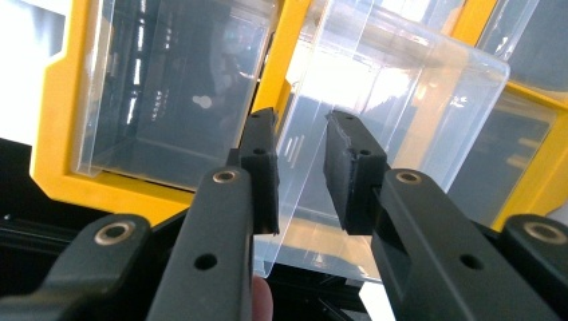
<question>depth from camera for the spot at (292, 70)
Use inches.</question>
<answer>Close to 6.1 inches.</answer>
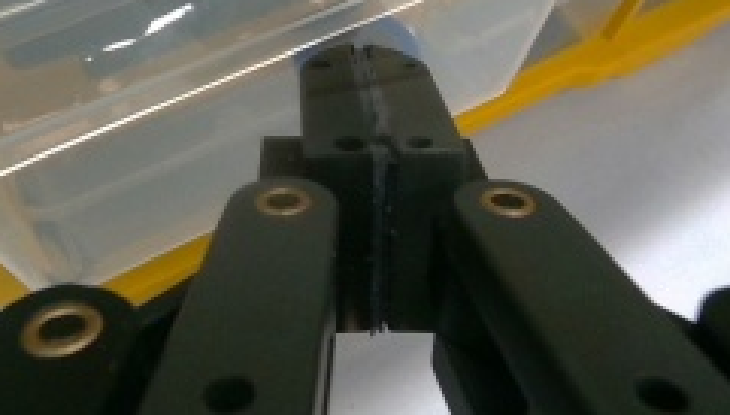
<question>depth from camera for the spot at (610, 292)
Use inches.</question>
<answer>Close to 2.7 inches.</answer>
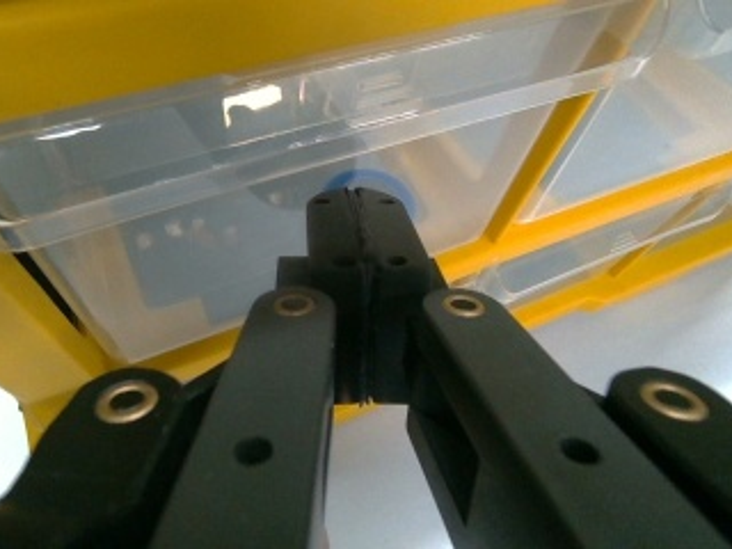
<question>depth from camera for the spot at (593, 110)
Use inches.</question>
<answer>Close to 4.9 inches.</answer>
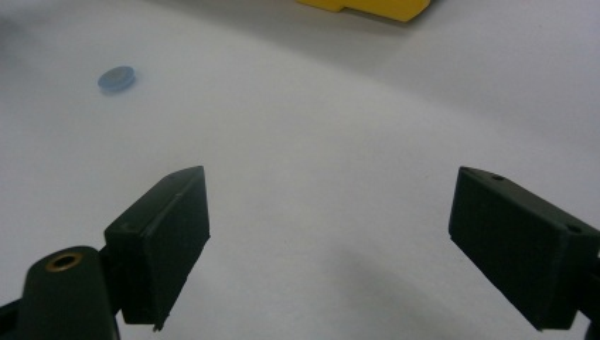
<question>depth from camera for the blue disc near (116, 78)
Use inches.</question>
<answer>Close to 9.8 inches.</answer>
